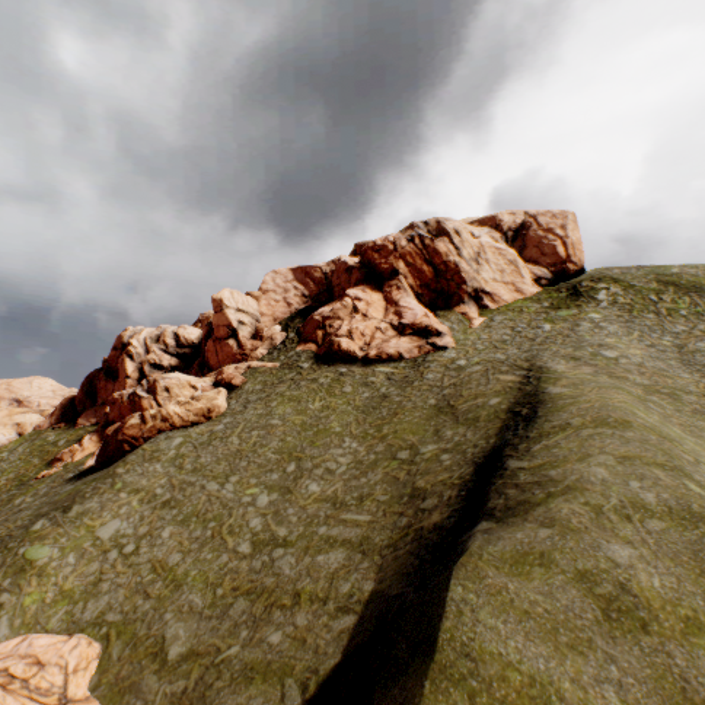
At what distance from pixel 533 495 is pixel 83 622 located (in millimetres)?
19944

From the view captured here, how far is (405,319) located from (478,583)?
34524 mm

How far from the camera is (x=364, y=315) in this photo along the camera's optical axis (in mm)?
47019

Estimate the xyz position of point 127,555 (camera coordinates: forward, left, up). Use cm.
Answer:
(2305, 1195, -1078)

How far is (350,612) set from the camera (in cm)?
1666

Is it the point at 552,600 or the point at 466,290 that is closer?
the point at 552,600

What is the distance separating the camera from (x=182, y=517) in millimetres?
25490

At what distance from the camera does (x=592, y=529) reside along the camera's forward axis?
43.2 ft

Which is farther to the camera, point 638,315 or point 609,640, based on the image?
point 638,315

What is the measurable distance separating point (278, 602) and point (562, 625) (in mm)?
11761

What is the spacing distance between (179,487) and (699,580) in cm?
2545

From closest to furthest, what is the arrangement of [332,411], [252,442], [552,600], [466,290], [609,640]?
[609,640], [552,600], [252,442], [332,411], [466,290]

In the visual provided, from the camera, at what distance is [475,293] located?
5060 cm

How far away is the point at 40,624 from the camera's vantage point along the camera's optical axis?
19315 mm

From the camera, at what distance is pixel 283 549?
21.8m

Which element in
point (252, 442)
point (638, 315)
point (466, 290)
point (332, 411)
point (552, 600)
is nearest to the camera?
point (552, 600)

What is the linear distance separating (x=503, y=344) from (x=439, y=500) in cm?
2277

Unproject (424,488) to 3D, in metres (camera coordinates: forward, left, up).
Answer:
(22.78, -3.41, -6.69)

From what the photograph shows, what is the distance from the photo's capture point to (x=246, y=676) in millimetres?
15082

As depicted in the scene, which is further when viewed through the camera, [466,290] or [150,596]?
[466,290]

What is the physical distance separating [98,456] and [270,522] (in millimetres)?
20461

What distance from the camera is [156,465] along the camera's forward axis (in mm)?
30510

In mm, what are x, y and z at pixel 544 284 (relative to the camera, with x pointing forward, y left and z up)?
(53820, -20609, 7208)
